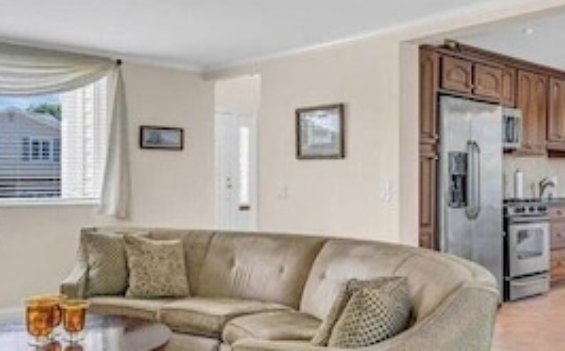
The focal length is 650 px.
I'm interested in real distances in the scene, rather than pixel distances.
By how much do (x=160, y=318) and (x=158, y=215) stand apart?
7.82ft

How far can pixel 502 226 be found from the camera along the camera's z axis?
5937 millimetres

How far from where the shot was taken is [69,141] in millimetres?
5539

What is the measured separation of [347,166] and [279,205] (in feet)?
2.89

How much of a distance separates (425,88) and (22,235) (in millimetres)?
3421

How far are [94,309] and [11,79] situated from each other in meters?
2.10

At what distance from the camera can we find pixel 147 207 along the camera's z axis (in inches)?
233

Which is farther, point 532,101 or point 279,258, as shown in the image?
point 532,101

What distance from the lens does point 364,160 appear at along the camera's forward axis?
16.1ft

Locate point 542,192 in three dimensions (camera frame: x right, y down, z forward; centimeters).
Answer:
(286, 17, 729)

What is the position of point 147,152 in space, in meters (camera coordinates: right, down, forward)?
(-1.24, -0.22, 5.91)

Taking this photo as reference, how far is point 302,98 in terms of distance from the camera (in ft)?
17.9

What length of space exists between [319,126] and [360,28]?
907 mm

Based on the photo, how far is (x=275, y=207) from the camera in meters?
5.72

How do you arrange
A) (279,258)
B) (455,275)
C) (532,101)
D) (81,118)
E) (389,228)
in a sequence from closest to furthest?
(455,275)
(279,258)
(389,228)
(81,118)
(532,101)

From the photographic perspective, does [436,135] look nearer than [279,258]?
No

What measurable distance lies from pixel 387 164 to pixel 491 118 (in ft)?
5.10

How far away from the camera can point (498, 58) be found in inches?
236

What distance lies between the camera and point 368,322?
94.8 inches

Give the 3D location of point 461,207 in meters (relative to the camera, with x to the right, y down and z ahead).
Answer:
(1.47, 0.25, 5.42)

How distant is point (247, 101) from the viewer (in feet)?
26.6

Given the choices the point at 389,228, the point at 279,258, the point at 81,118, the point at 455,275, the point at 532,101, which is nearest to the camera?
the point at 455,275
